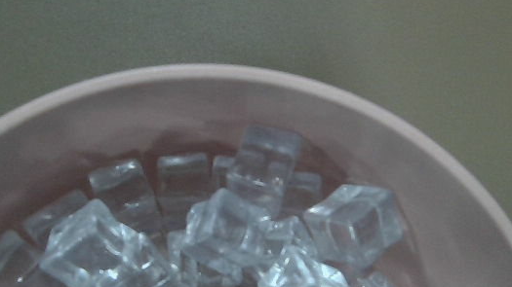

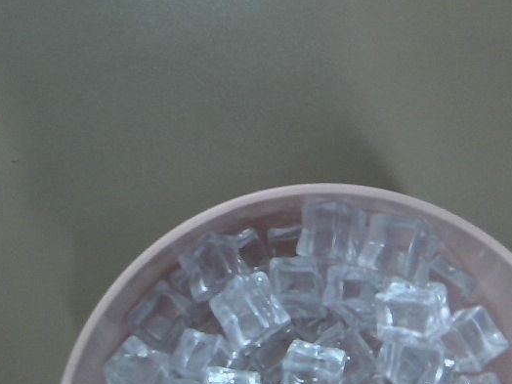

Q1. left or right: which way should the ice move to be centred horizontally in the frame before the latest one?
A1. left

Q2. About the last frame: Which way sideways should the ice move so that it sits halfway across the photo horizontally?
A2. left

